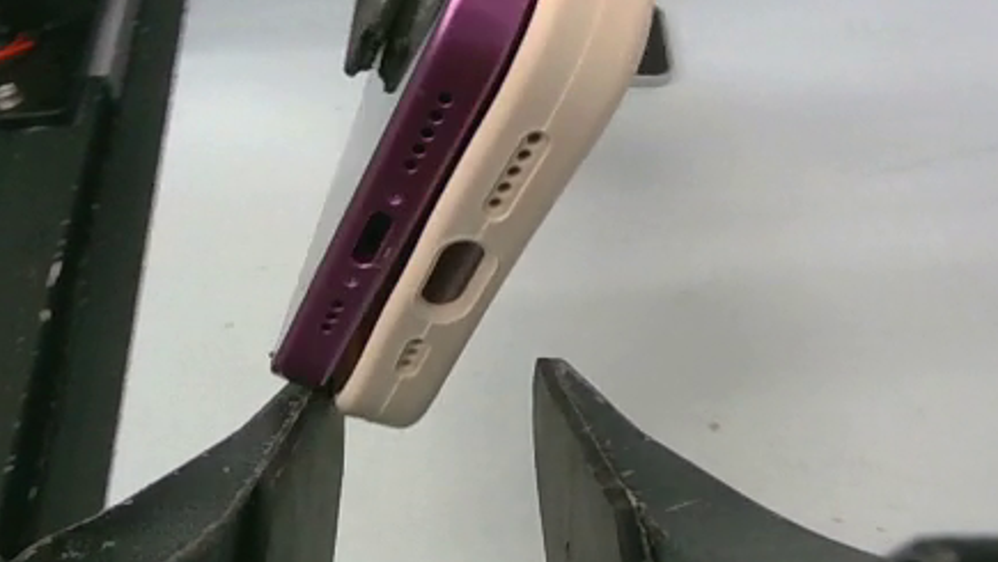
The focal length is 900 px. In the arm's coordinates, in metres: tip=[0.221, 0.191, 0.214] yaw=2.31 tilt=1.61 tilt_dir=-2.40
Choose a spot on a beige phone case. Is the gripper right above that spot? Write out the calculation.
Beige phone case: at (570, 72)
Going straight down, the gripper lands at: (438, 372)
Offset right in the image ~ 0.014 m
Offset up in the image ~ -0.007 m, ignoring height (the point only appears above the landing spot because of the viewpoint)
Image right, in the arm's axes = (cos(yaw), sin(yaw)) = (cos(2.31), sin(2.31)) = (-0.674, 0.739)
Image up, in the arm's axes = (-sin(yaw), cos(yaw)) = (-0.739, -0.674)
Move = offset right * image right + offset up * image up = 0.014 * (-0.674, 0.739) + (-0.007) * (-0.739, -0.674) = (-0.004, 0.015) m
Target = tip + move = (0.221, 0.191) + (-0.004, 0.015) = (0.217, 0.206) m
Distance to move = sqrt((-0.004)**2 + 0.015**2) = 0.016 m
Lined up (within 0.02 m)? 0.016 < 0.02, so yes
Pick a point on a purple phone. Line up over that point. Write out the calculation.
Purple phone: at (407, 138)
Going straight down, the gripper lands at: (438, 372)
Offset right in the image ~ -0.004 m
Offset up in the image ~ -0.009 m, ignoring height (the point only appears above the landing spot because of the viewpoint)
Image right, in the arm's axes = (cos(yaw), sin(yaw)) = (cos(2.31), sin(2.31)) = (-0.674, 0.739)
Image up, in the arm's axes = (-sin(yaw), cos(yaw)) = (-0.739, -0.674)
Move = offset right * image right + offset up * image up = -0.004 * (-0.674, 0.739) + (-0.009) * (-0.739, -0.674) = (0.009, 0.003) m
Target = tip + move = (0.221, 0.191) + (0.009, 0.003) = (0.230, 0.194) m
Distance to move = sqrt(0.009**2 + 0.003**2) = 0.009 m
Lined up before moving (within 0.02 m)? 0.009 < 0.02, so yes
